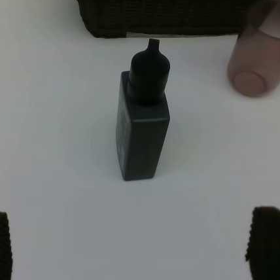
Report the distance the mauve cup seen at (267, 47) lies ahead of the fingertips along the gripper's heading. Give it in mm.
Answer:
322
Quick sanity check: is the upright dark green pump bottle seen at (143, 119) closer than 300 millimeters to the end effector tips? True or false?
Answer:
true
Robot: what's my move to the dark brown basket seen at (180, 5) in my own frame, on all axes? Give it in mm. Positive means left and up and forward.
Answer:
[-77, +18, +413]
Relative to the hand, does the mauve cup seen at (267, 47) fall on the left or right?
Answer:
right
